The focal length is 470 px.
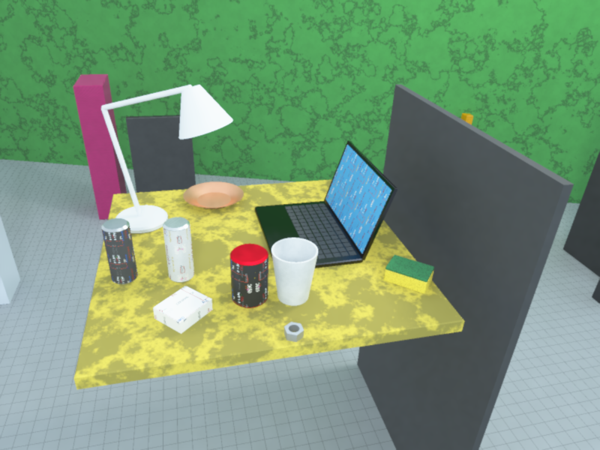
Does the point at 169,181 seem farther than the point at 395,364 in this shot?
Yes

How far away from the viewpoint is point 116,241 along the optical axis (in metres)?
0.932

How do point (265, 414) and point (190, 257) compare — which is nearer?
point (190, 257)

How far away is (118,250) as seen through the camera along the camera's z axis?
0.941 m

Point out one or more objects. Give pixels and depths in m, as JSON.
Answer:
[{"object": "plate", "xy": [213, 195], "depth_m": 1.355}, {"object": "can", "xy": [249, 275], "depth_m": 0.894}, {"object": "sponge", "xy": [409, 274], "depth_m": 0.997}]

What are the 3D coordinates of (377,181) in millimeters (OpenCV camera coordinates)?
(177, -100, 1080)

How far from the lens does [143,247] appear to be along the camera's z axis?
111.2 cm

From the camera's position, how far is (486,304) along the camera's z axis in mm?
1050

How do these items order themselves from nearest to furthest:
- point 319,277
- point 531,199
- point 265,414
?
1. point 531,199
2. point 319,277
3. point 265,414

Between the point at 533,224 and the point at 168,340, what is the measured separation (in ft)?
2.318

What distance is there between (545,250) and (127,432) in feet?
4.845

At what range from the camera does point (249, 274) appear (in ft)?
2.926

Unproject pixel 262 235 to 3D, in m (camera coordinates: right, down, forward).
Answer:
(-0.095, 0.025, 1.182)

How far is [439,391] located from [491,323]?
351 millimetres

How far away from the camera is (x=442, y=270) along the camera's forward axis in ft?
4.020

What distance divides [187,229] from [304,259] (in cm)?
24.4

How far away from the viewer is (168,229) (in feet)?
3.067

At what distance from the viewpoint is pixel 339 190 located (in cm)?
125.4
